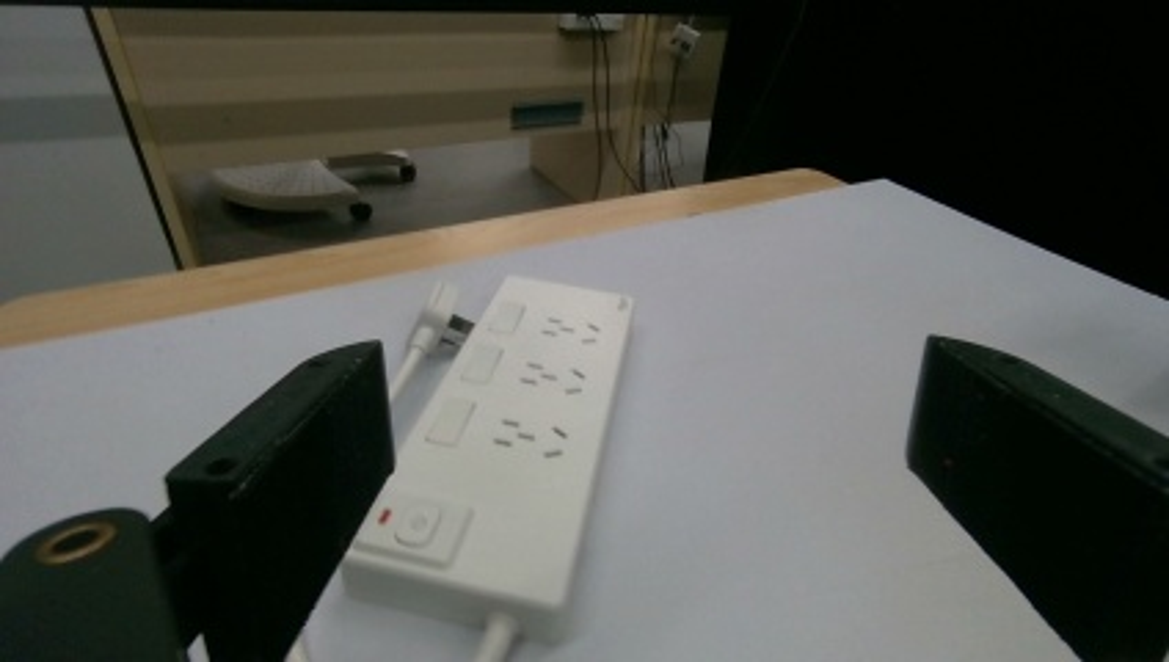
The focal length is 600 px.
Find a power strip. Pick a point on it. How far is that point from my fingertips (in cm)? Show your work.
Where the fingertips would meet: at (635, 370), depth ~ 11.4 cm
Power strip: at (464, 547), depth ~ 22.5 cm
Forward = object depth - fingertip depth = 22.5 - 11.4 = 11.1 cm
Right of the fingertips ~ -5.5 cm
Down from the fingertips ~ 7.4 cm
Distance = sqrt(forward**2 + right**2 + down**2) = sqrt(11.1**2 + (-5.5)**2 + 7.4**2) = 14.4 cm
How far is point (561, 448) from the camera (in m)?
0.272
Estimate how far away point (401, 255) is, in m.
0.486
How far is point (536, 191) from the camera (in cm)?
205.5
